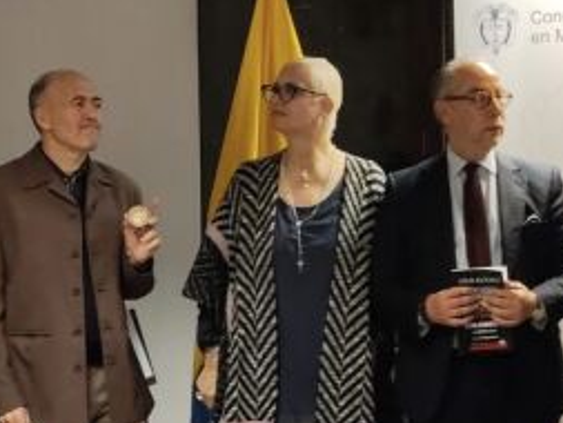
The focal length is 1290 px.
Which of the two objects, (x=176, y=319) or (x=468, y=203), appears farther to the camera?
(x=176, y=319)

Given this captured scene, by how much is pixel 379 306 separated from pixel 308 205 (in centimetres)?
32

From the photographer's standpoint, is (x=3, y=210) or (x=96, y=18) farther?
(x=96, y=18)

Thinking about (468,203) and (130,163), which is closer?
(468,203)

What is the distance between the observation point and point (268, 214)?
3392 mm

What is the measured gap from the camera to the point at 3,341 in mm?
3220

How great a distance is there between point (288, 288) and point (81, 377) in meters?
0.58

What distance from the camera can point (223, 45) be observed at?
600 cm

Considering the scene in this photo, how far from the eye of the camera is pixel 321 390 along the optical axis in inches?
132

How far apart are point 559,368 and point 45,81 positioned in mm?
1513

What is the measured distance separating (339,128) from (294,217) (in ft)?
7.41

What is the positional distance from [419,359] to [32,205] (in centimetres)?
106

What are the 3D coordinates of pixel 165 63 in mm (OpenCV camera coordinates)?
(-536, -683, 5944)

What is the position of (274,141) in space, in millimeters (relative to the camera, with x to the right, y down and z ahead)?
(-24, -233, 4308)

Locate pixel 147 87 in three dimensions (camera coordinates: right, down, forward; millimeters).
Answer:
(-609, -562, 5849)

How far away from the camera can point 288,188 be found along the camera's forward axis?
342cm

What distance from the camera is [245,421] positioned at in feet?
11.0

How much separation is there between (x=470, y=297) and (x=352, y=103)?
8.11 ft

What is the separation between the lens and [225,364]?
345 centimetres

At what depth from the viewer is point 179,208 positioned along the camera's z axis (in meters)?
5.99

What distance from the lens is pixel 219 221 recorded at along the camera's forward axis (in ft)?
11.5
